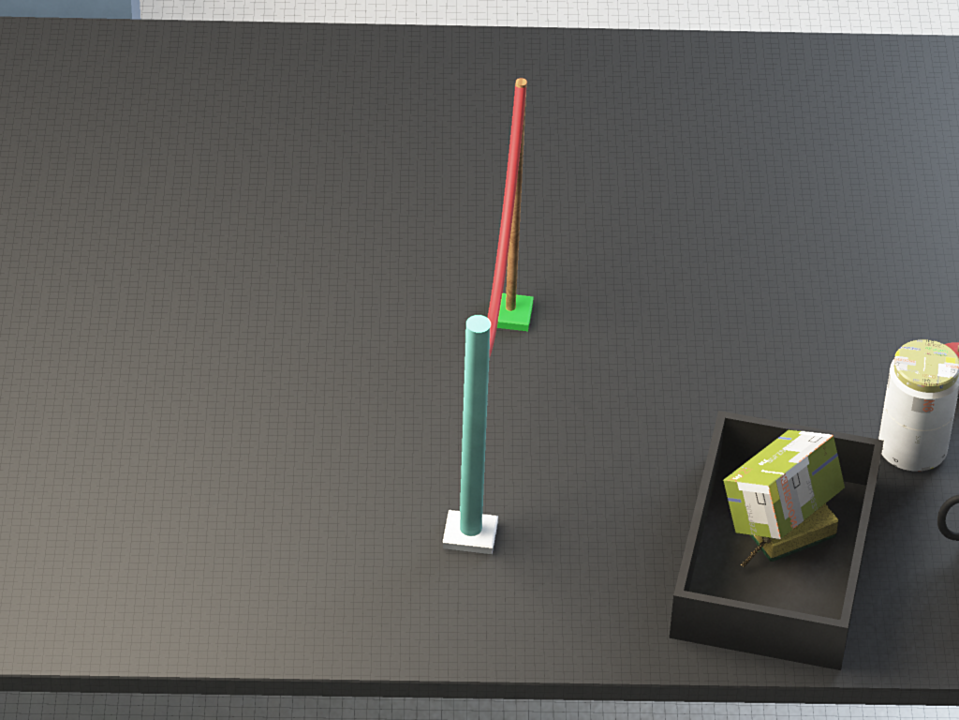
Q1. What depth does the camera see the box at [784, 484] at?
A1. Roughly 12.7 ft.

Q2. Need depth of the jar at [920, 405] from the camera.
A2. Close to 13.0 ft.

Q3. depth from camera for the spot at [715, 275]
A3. Looks like 14.1 ft.

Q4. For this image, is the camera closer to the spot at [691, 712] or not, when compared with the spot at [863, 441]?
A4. No

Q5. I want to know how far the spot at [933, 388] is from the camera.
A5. Maybe 13.0 ft.

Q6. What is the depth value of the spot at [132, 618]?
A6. Roughly 12.7 ft.

